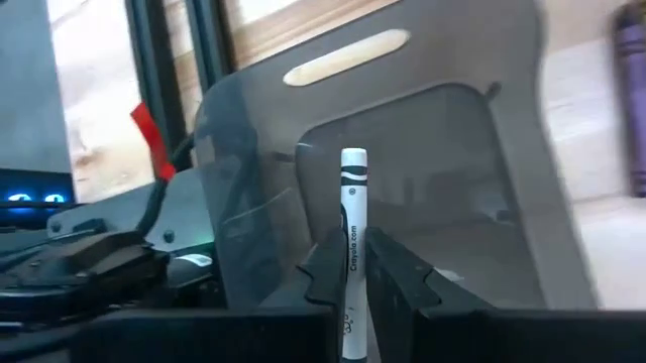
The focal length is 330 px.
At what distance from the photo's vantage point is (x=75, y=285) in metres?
0.10

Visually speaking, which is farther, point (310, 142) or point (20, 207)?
point (20, 207)

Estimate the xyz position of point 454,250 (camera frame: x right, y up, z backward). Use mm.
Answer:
(72, -37, -182)

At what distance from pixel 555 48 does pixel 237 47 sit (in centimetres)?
19.7

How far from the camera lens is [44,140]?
1591mm

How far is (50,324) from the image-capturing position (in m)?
0.09

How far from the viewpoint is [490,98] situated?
17.8 centimetres

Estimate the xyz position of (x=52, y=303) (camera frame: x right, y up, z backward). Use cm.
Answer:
(-7.8, -3.4, -9.3)

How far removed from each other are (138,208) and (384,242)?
213 millimetres

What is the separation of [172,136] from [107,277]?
146 millimetres

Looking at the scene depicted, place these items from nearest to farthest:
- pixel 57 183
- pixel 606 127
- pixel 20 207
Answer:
pixel 606 127 → pixel 20 207 → pixel 57 183

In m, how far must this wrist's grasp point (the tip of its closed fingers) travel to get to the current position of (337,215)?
0.10

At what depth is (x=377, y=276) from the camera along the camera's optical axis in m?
0.08

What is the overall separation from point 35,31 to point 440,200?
7.265 feet

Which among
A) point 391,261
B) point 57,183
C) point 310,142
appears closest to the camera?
point 391,261

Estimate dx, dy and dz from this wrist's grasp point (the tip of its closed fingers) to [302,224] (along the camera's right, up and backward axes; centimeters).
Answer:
(-2.6, -0.7, -10.6)

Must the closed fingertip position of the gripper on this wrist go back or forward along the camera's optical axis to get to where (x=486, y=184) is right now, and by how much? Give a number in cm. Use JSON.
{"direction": "forward", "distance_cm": 6.8}

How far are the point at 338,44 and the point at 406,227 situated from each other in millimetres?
122

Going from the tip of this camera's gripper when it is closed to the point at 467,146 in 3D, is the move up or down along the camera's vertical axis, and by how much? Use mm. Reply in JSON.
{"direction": "up", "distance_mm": 40}

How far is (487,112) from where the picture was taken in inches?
6.98

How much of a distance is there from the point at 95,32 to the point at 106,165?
119 millimetres

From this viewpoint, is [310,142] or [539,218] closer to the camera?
[539,218]

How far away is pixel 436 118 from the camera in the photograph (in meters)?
0.19

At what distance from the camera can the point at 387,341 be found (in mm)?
74

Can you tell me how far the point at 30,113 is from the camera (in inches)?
64.12

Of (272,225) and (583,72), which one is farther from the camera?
(272,225)

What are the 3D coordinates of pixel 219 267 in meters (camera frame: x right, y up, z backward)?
(-0.061, -0.048, -0.187)
